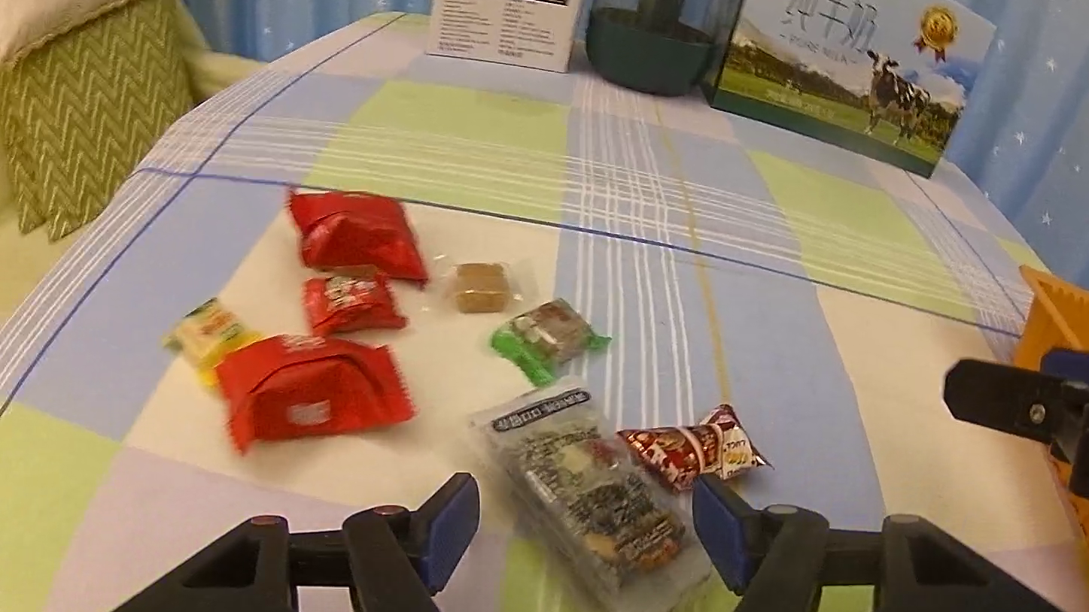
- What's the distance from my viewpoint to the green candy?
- Roughly 21.3 centimetres.
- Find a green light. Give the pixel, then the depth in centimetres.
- I'd need a view that shows the green light, and this one doesn't.
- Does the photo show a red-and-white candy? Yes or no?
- Yes.
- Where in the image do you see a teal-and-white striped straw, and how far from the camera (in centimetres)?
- I don't see any teal-and-white striped straw in this image.
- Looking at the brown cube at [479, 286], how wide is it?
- Somewhere near 2.5 centimetres.
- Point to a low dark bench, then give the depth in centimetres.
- This photo doesn't show any low dark bench.
